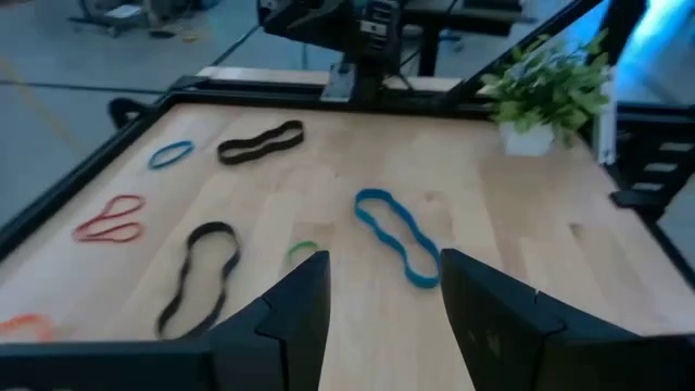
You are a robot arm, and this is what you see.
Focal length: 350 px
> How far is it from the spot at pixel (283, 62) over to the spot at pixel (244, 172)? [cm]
274.5
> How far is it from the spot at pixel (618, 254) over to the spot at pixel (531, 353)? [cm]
41.9
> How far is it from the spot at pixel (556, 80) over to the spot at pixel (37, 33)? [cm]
509.2
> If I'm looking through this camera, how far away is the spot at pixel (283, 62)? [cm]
297.0
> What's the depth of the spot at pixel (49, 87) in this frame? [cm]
273.1
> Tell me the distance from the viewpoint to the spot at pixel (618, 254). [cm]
38.4
